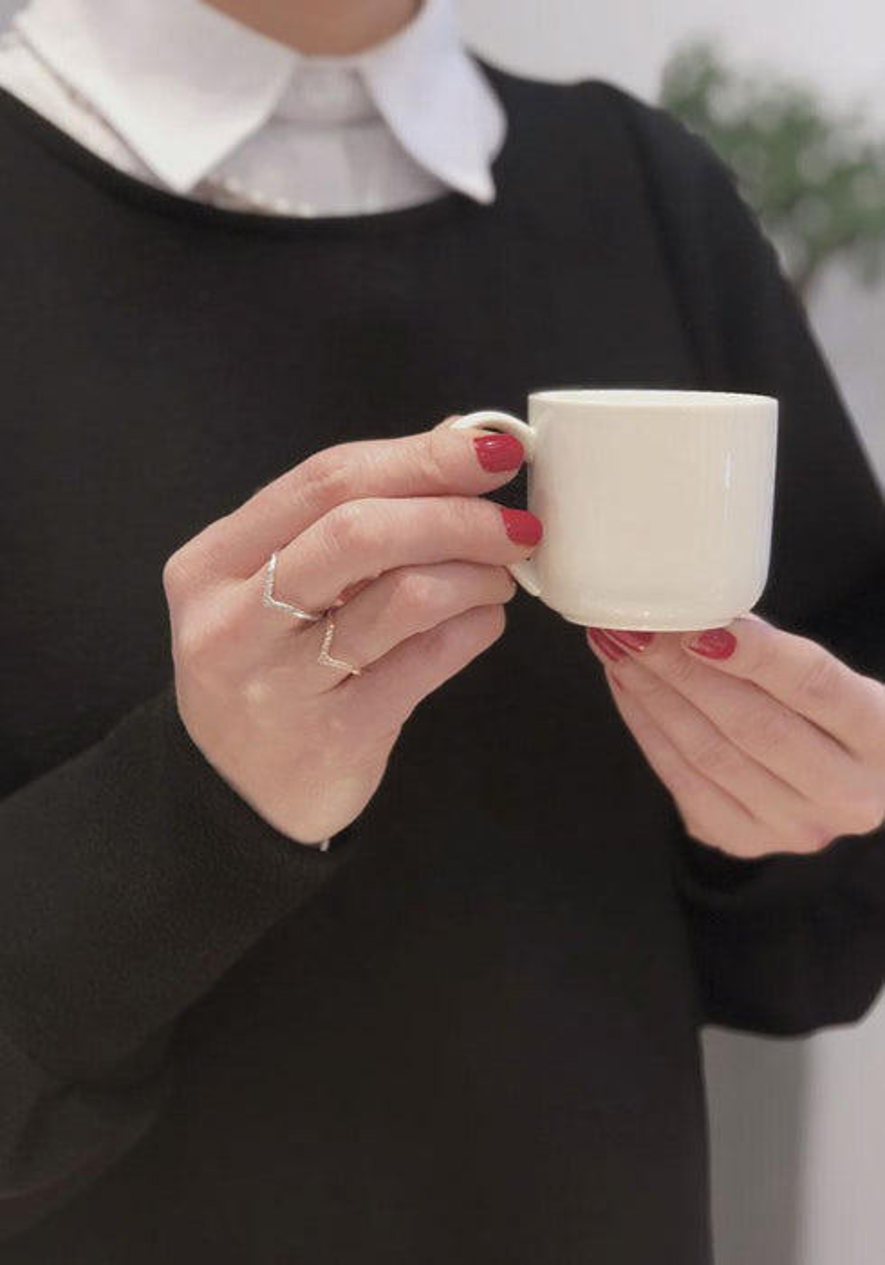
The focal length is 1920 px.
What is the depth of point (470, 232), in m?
0.786
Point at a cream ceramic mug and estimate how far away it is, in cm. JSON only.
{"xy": [647, 503], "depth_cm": 58.3}
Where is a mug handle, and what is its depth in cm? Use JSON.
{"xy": [528, 443], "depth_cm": 60.1}
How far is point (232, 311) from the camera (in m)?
0.742
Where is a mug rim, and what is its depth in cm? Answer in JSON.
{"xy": [647, 398], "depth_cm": 57.9}
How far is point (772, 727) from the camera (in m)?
0.662
